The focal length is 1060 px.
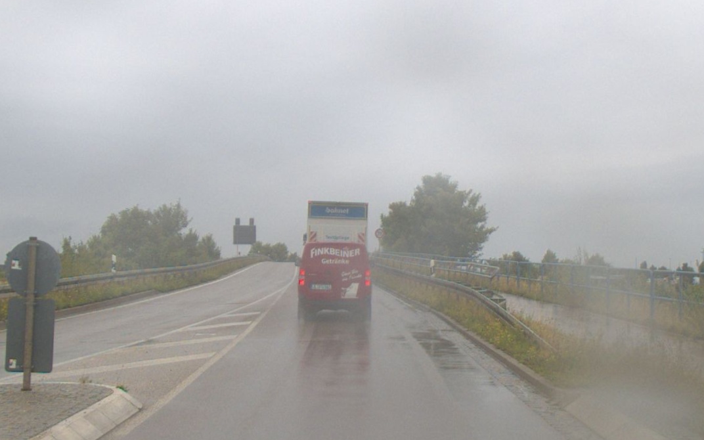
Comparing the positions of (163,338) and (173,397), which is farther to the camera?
(163,338)

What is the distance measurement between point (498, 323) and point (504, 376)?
8.04 meters

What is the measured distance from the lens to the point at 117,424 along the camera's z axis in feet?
32.6

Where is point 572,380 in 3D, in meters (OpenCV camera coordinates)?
(2.67, 1.85, 12.74)

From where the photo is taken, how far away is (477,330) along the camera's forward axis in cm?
2270

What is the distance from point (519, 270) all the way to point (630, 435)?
1223 inches

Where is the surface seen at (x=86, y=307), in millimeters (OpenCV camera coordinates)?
(-7619, 2393, 30531)

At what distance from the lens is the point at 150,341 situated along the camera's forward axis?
20.6 m

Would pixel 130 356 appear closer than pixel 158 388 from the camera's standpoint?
No

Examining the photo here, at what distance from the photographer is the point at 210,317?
91.7ft

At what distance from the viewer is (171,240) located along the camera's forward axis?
77.0 m

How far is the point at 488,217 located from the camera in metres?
75.0

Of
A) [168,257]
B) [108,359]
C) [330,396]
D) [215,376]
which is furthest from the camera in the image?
[168,257]

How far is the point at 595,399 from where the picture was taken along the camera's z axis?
37.1 ft

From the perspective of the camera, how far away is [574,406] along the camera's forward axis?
11.5 meters

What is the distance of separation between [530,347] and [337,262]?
8.60 m

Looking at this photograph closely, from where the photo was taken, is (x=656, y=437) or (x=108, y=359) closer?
(x=656, y=437)

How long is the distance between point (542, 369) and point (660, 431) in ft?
18.9

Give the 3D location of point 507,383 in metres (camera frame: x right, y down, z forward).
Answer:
(2.08, 2.09, 14.05)

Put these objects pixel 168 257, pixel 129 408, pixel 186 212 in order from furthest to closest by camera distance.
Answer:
pixel 186 212 → pixel 168 257 → pixel 129 408

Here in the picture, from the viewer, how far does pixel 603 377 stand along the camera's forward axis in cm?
1299

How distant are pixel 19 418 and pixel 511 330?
496 inches

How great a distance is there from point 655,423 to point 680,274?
1334cm
